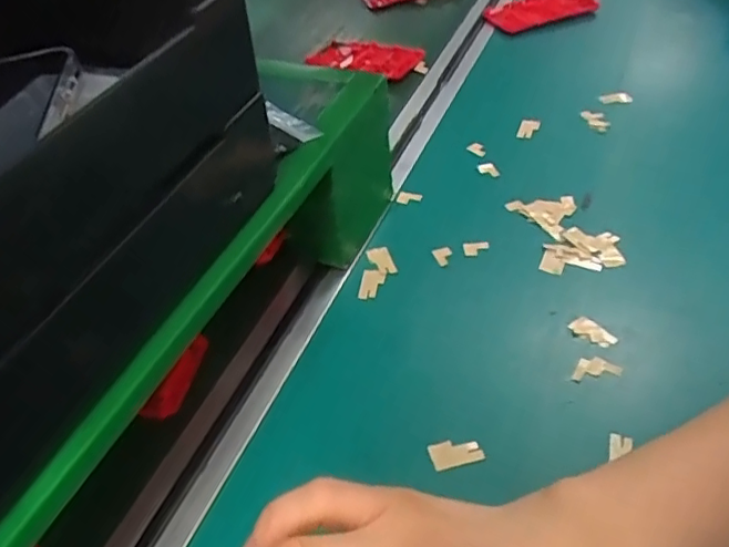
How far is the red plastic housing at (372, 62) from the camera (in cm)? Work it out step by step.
Endpoints: (308, 55), (413, 71)
True size ≈ 11.5 cm
Apparent size = √((413 - 308)² + (71 - 55)²) = 106 px
Focal length ≈ 660 px
Distance = focal length × true size / apparent size = 660 × 11.5 / 106 = 71.6 cm
